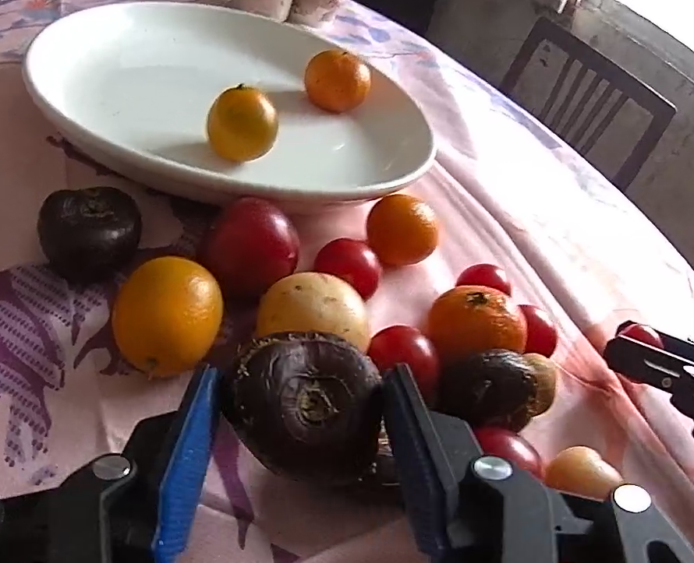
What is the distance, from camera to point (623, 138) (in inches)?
35.63

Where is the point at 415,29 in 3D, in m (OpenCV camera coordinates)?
(0.256, -0.877, 1.505)

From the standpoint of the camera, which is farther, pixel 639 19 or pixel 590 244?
pixel 639 19

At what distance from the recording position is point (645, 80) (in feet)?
3.856

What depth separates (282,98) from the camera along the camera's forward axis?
317mm

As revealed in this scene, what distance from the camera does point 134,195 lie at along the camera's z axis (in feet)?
0.678

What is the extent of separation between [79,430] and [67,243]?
68 mm

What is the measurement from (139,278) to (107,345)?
31mm

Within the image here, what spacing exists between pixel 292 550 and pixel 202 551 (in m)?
0.028

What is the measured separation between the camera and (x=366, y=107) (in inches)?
13.19

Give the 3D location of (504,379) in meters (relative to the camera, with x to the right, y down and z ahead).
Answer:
(0.056, 0.035, 0.161)

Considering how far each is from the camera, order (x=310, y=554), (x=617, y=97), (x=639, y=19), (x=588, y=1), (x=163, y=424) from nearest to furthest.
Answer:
(x=163, y=424), (x=310, y=554), (x=617, y=97), (x=639, y=19), (x=588, y=1)

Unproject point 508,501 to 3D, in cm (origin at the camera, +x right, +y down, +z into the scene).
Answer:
(2.7, 3.6, 7.0)

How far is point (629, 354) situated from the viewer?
0.693ft

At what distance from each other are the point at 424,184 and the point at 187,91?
0.168 metres

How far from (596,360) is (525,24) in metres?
1.492

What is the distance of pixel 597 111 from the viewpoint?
0.855 meters

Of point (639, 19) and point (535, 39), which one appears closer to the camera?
point (535, 39)

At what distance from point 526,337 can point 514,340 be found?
31 millimetres

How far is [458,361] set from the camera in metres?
0.169

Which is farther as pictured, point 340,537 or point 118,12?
point 118,12

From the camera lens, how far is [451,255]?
26.9 centimetres

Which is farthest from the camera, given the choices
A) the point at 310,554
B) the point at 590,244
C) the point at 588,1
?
the point at 588,1
